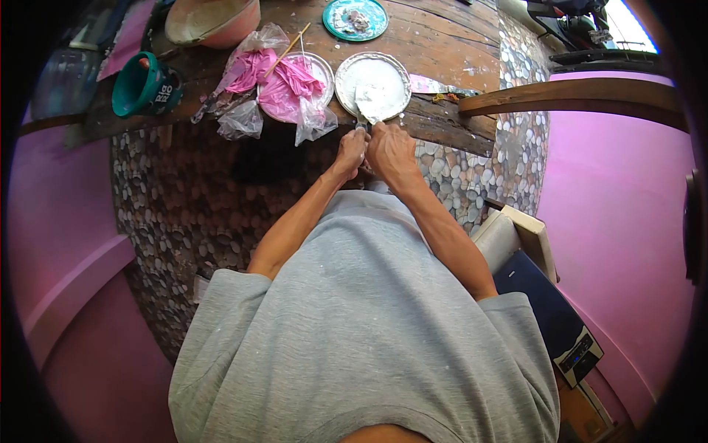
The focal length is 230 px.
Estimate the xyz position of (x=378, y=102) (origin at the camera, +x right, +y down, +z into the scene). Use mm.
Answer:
(53, -287, 468)

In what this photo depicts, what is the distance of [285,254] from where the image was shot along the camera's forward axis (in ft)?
1.099

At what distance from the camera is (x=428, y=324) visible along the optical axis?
19.5 centimetres

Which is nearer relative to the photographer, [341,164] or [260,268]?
[260,268]

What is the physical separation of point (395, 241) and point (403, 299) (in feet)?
0.327

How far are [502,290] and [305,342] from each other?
1.108 meters

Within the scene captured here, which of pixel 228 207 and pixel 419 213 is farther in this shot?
pixel 228 207

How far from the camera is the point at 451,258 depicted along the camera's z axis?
11.92 inches

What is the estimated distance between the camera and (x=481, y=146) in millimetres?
536

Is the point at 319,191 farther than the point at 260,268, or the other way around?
the point at 319,191

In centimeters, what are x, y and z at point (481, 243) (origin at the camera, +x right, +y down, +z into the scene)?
(66.0, 8.9, 106.0)

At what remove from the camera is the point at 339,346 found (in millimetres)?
179

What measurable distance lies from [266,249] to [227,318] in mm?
149

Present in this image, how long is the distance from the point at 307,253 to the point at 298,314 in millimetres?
123

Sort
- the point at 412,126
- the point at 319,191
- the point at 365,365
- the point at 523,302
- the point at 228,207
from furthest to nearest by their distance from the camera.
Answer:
1. the point at 228,207
2. the point at 412,126
3. the point at 319,191
4. the point at 523,302
5. the point at 365,365

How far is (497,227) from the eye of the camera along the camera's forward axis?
1.023 m

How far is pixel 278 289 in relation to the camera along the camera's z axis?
0.242 metres

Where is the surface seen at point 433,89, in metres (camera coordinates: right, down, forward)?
(0.198, -0.346, 0.472)

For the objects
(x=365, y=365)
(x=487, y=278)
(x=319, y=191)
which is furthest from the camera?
(x=319, y=191)

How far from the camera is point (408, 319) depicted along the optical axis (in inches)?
8.52

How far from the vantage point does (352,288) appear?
262mm

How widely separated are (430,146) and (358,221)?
1.121 m

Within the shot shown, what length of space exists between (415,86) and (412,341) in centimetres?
53.9
